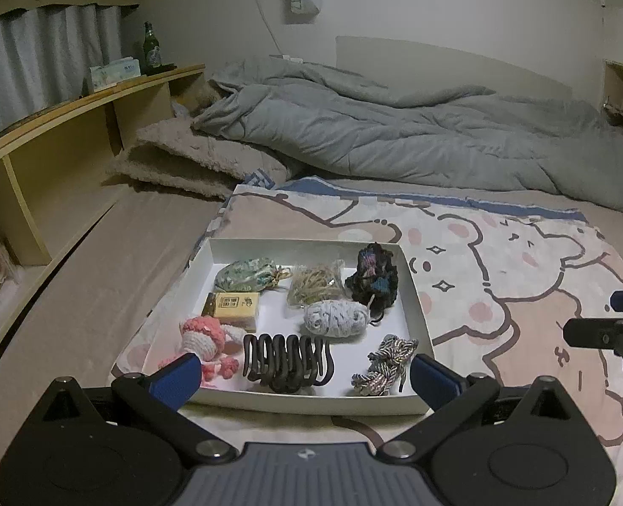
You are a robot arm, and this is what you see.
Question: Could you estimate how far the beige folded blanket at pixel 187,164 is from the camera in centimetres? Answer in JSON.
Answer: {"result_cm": 74.5}

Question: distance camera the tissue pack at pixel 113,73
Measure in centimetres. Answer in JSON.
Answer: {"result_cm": 75.5}

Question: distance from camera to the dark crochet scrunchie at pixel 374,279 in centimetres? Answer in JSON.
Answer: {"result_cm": 42.1}

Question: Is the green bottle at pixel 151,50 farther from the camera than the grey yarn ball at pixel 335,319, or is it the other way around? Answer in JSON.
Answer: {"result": "green bottle"}

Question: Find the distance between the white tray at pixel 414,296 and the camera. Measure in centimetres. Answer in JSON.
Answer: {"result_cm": 40.7}

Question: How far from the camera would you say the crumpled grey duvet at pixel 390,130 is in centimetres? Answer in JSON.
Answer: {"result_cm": 83.5}

